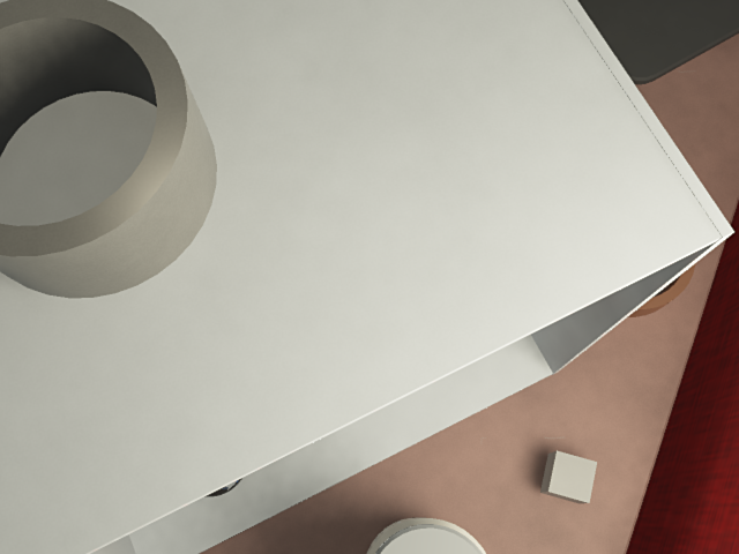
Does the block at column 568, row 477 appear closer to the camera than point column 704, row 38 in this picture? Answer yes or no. Yes
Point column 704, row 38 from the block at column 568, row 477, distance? 38.2 centimeters
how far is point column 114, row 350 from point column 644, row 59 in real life 52.3 centimeters
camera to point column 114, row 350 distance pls 27.9 centimeters
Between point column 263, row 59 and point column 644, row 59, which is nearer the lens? Point column 263, row 59
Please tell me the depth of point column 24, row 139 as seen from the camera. 30.4 centimeters
